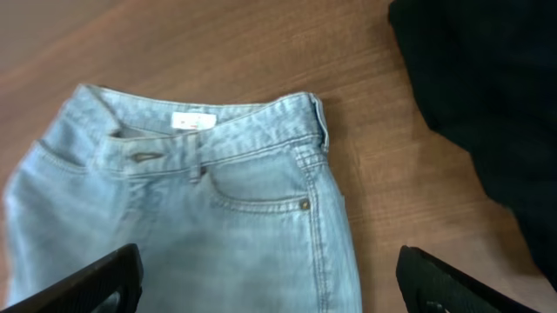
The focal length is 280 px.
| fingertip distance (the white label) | 240 mm. |
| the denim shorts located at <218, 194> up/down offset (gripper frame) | 74 mm down. |
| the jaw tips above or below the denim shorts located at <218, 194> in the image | Below. |
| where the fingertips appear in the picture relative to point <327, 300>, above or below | Above. |
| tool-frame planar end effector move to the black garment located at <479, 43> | 121 mm right and 63 mm up. |
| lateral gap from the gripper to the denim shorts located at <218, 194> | 56 mm left. |
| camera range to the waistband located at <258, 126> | 258 mm. |
